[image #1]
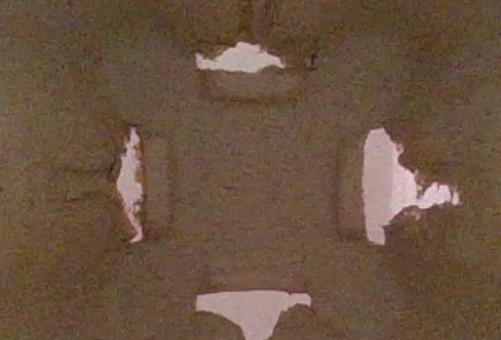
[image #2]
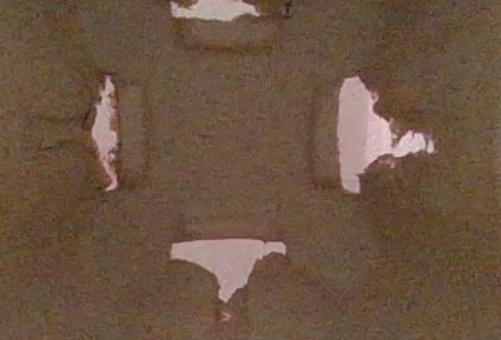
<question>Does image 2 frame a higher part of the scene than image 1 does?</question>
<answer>No</answer>
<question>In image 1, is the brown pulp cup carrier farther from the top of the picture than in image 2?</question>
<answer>Yes</answer>
